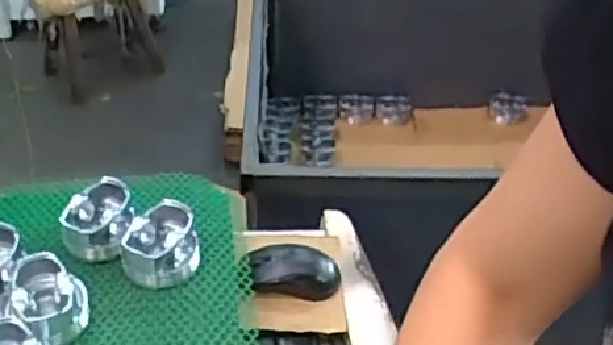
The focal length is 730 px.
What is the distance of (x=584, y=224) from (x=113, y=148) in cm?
207.1

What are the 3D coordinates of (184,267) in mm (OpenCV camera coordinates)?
(-127, 98, 749)

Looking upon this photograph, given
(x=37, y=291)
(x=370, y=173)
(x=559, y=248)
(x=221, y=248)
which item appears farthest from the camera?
(x=370, y=173)

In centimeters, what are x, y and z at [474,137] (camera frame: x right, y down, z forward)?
(37.3, -8.2, 175.7)

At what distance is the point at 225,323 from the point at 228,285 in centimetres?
4.8

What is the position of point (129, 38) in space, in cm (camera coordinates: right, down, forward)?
(-57.3, -43.1, 230.0)

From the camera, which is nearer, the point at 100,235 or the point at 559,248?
the point at 559,248

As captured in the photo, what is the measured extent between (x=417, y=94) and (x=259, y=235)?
991mm

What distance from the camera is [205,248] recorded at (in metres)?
0.785

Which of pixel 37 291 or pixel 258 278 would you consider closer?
pixel 37 291

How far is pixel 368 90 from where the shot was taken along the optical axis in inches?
69.18

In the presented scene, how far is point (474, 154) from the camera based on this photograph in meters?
1.721

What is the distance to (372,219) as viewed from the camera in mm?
1010

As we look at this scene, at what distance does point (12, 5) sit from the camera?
2.348 m

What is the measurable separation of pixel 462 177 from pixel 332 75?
70.8cm

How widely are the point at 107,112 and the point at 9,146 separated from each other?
1.042ft

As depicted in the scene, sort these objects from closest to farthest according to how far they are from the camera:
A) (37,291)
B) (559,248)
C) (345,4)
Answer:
(559,248)
(37,291)
(345,4)

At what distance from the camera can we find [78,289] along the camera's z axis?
0.706m

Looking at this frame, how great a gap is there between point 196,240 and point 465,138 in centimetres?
108.9

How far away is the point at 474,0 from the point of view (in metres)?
1.611

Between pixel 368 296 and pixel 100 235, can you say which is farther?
pixel 368 296

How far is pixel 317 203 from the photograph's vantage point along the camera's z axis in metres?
1.042

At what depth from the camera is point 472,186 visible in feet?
3.376
